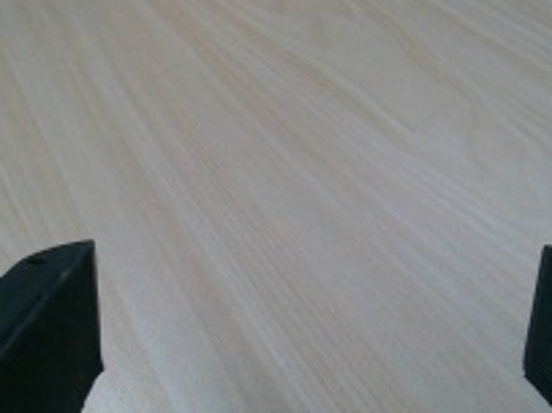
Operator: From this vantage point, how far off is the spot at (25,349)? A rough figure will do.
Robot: Roughly 0.07 m.
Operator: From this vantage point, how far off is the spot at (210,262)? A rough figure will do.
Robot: Roughly 0.20 m.
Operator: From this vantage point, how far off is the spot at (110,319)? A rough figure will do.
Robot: Roughly 0.19 m.
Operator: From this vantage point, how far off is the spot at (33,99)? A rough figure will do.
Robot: Roughly 0.28 m.
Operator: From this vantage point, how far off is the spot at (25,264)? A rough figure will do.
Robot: Roughly 0.09 m.
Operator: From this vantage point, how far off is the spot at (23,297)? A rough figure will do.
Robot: Roughly 0.08 m.
